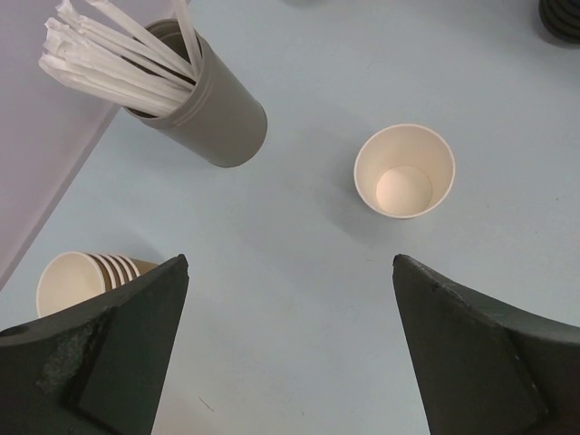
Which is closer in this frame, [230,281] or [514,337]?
[514,337]

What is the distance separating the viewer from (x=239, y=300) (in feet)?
1.453

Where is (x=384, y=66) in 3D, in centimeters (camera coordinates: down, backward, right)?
(-18.8, -43.1, 11.2)

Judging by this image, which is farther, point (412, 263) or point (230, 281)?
point (230, 281)

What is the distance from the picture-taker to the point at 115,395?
0.294ft

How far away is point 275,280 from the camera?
0.433 m

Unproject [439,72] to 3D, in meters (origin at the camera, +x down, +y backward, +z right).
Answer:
(-0.173, -0.410, 0.171)

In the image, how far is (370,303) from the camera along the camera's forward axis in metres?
0.396

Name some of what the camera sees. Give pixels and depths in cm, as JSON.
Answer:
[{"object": "cup", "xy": [404, 172], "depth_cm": 40.4}]

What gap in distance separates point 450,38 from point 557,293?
0.993 ft

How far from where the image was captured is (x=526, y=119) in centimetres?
37.6

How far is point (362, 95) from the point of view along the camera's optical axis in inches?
17.08

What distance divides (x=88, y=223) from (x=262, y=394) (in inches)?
14.23

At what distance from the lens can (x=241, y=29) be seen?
503mm

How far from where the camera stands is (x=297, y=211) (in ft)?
1.436

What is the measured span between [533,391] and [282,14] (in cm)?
53.2

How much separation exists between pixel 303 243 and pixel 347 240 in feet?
0.177

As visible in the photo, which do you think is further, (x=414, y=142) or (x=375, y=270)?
(x=375, y=270)
